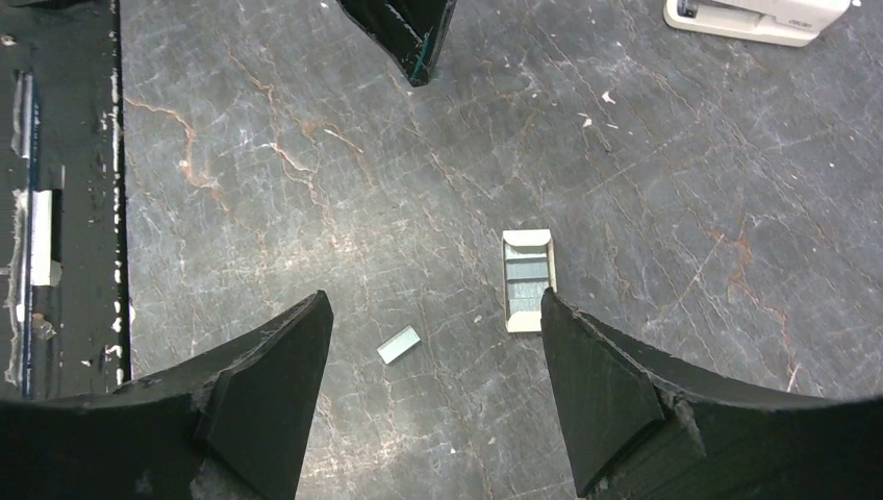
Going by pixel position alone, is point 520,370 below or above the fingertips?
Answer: below
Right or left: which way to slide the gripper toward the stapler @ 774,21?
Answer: right
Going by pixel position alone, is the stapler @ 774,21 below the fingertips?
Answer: no
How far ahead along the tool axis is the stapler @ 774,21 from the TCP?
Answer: about 23.9 centimetres
